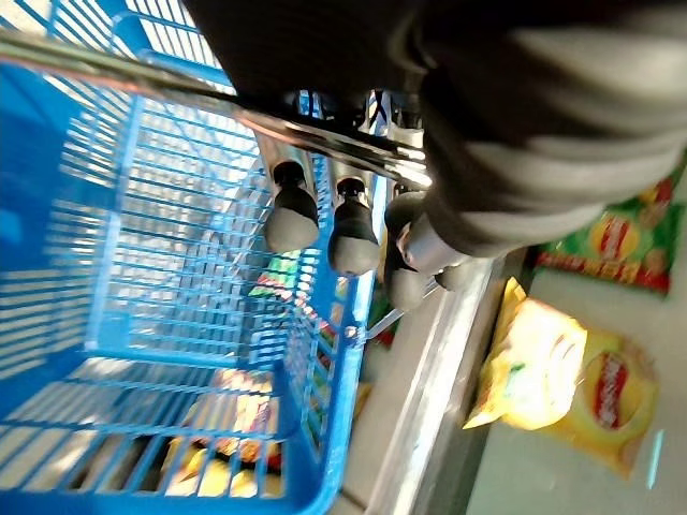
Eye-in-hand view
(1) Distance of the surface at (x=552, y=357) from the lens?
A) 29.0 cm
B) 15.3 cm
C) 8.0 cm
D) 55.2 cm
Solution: D
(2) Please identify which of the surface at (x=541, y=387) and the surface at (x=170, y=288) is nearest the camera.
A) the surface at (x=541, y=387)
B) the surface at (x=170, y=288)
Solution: B
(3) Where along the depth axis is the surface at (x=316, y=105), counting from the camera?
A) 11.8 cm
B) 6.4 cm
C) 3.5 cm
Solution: A
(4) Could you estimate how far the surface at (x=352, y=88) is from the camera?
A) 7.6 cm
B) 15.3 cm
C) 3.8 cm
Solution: A
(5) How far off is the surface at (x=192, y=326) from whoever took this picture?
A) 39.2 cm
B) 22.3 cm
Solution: A
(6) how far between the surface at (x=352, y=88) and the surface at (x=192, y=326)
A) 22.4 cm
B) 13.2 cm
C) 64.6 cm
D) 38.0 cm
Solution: D
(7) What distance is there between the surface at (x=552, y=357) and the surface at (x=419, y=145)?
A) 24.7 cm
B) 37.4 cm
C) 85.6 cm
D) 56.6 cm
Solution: D
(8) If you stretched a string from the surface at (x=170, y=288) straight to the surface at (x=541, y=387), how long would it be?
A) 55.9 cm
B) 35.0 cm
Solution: A
